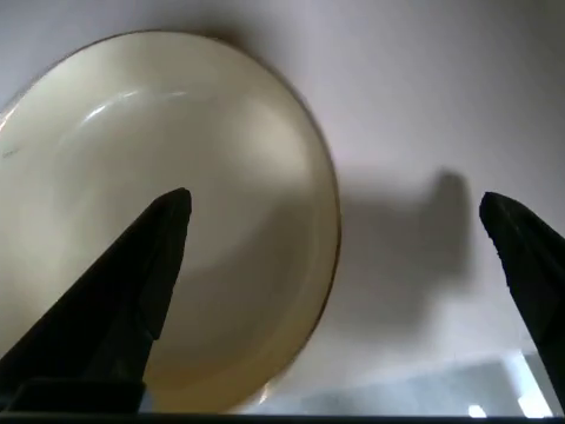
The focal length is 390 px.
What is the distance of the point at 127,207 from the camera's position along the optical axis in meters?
0.19

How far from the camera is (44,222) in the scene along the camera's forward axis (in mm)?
191

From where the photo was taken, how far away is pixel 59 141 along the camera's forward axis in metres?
0.20

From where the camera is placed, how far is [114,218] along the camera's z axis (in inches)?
7.47

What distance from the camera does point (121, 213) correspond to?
0.623ft

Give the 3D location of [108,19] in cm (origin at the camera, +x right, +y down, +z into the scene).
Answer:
(-9.6, -10.7, 22.1)

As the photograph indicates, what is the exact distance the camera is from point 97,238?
0.626ft

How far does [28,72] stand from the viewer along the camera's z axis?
8.82 inches

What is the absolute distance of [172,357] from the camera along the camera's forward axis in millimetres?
165

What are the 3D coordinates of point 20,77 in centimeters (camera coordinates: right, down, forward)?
(-14.5, -7.5, 22.5)

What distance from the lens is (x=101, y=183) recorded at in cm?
19.0

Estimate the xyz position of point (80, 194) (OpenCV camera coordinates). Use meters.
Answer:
(-0.096, -0.008, 0.191)
